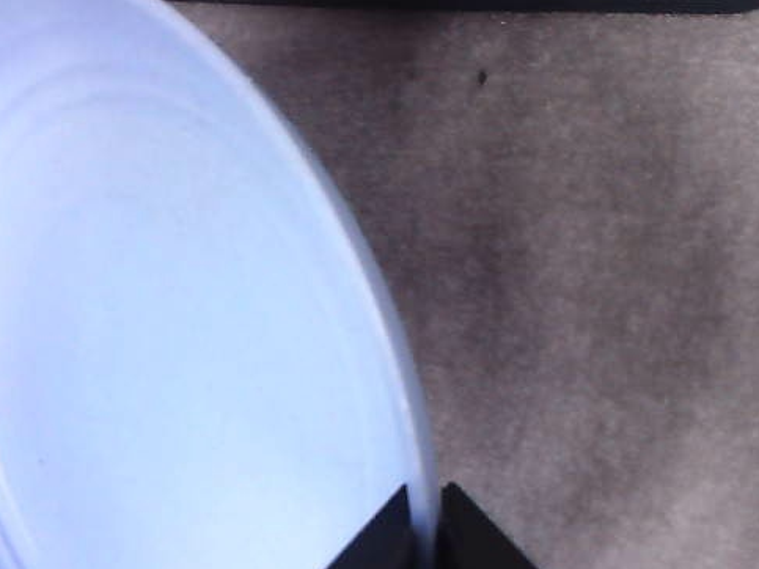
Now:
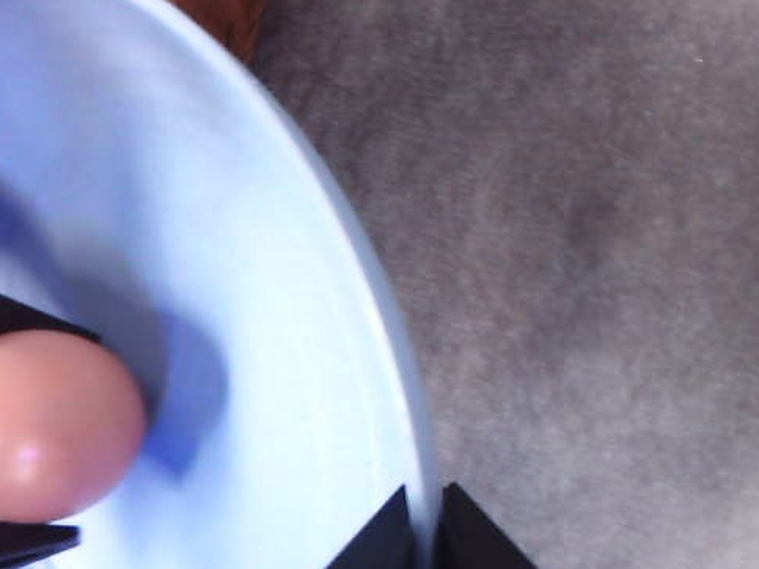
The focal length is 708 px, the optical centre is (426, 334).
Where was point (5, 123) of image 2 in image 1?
out of view
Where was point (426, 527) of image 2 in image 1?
on the gripper
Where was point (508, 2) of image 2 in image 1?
hidden
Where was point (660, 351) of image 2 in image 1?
hidden
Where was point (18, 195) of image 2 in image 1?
out of view
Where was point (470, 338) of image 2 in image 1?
hidden
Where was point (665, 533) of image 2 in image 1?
out of view
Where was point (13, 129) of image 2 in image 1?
out of view
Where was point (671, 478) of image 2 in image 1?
hidden
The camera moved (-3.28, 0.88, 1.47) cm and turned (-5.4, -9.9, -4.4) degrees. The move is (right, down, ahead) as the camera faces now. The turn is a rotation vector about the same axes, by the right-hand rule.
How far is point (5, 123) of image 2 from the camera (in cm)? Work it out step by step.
Same point in image 1: out of view, so can't triangulate
Depth ≈ 16.8 cm
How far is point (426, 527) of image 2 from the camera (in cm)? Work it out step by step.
Same point in image 1: it moves with the camera, so can't triangulate
Depth ≈ 10.4 cm
